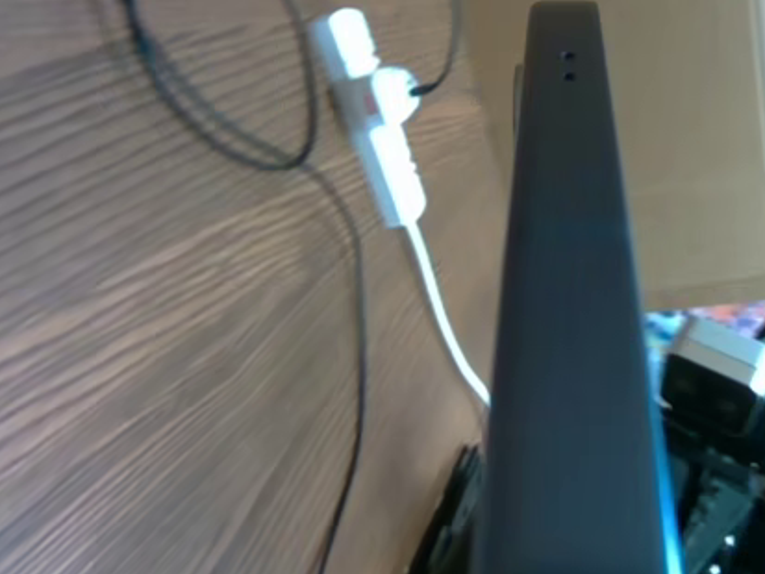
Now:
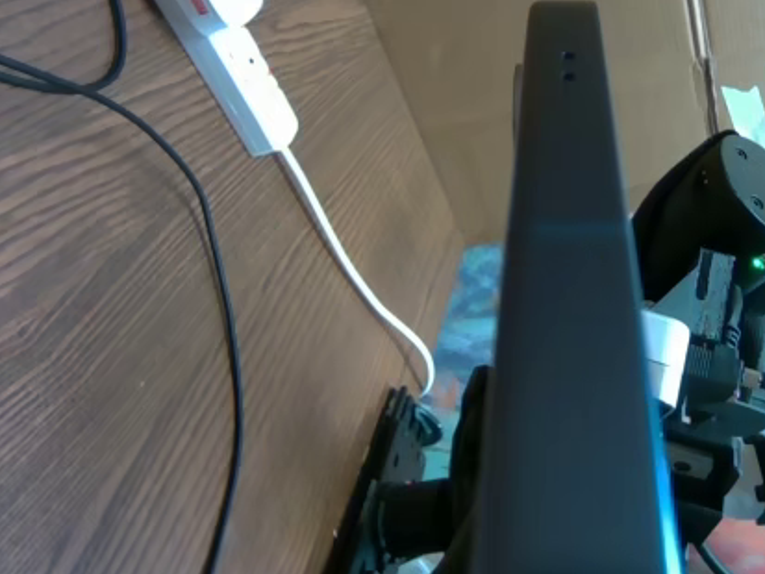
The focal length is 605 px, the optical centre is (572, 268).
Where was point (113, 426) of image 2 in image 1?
[265, 438]
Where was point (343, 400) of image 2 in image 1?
[427, 449]
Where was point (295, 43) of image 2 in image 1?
[427, 135]
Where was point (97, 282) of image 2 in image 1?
[271, 318]
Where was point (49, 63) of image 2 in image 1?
[267, 147]
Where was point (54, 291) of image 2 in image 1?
[244, 322]
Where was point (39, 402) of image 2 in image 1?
[224, 409]
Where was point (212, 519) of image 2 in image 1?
[319, 533]
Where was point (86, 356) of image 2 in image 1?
[256, 377]
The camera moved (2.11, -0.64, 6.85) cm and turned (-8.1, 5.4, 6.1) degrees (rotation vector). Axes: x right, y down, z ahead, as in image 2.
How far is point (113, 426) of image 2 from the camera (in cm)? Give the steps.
Match in image 1: (265, 438)
Lens distortion: small
Without the rotation = (265, 438) rotated by (8.1, -5.4, -6.1) degrees = (218, 390)
Parallax in x = 218 − 113 = 105 px
Pixels from centre = 218 − 572 = -354 px
Depth = (focal length × move right − pixels from centre × move ahead) / parallax = (605 × 2.11 − (-354) × 6.85) / 105 = (1276.55 − (-2424.9)) / 105 = 3701.45 / 105 = 35.3 cm
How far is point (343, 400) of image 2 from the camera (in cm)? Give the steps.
Match in image 1: (427, 449)
Lens distortion: small
Without the rotation = (427, 449) rotated by (8.1, -5.4, -6.1) degrees = (387, 380)
Parallax in x = 387 − 343 = 44 px
Pixels from centre = 387 − 572 = -185 px
Depth = (focal length × move right − pixels from centre × move ahead) / parallax = (605 × 2.11 − (-185) × 6.85) / 44 = (1276.55 − (-1267.25)) / 44 = 2543.8 / 44 = 57.8 cm
